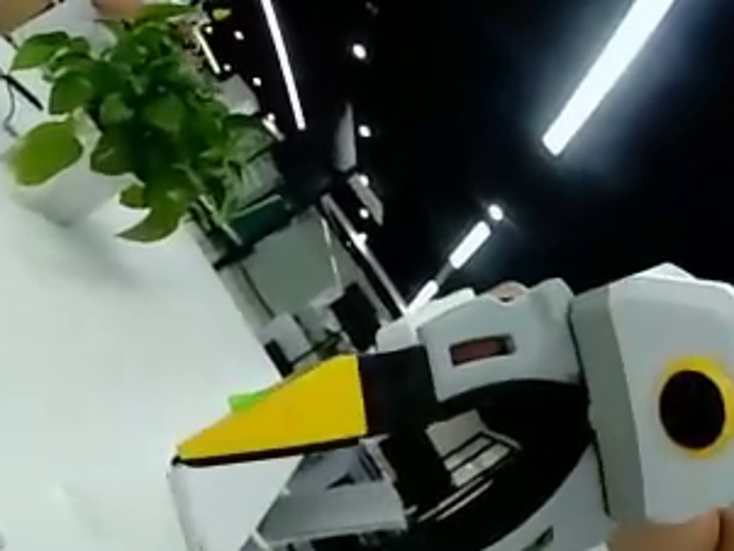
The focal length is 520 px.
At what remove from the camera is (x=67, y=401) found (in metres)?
0.366

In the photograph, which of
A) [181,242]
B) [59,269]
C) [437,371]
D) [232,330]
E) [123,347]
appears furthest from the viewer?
[181,242]

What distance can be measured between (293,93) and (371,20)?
5.071ft

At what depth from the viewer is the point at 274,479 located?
2.816 ft

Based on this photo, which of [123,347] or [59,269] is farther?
[123,347]

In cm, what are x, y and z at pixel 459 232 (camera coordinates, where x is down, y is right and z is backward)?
(-43.6, 94.4, -512.6)

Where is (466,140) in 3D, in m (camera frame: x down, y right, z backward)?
(-1.146, 0.895, -4.255)

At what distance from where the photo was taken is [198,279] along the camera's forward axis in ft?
4.628

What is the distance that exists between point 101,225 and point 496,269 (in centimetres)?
448.7

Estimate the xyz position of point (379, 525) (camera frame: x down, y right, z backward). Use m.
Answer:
(0.628, 0.059, -1.212)

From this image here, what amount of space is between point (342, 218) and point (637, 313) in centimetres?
575.6

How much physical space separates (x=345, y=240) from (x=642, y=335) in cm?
580.4

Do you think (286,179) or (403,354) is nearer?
(403,354)

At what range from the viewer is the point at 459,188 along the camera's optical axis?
4.752m

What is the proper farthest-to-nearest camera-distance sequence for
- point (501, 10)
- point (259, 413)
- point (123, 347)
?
point (501, 10) → point (123, 347) → point (259, 413)

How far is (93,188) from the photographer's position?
1.944ft

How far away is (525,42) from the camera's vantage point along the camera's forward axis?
3.109 m

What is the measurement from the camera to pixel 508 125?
3747 millimetres

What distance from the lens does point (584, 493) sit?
5.91 inches

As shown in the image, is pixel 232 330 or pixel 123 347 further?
pixel 232 330

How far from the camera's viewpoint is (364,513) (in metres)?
1.296

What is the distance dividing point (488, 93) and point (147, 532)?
3.890 meters

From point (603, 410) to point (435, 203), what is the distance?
5.134m
